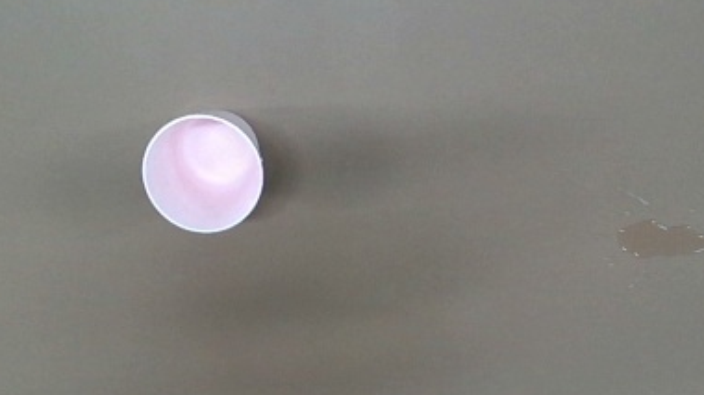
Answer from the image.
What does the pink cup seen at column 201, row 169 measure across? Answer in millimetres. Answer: 83 millimetres.
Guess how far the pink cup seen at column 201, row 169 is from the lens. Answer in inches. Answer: 20.8 inches.
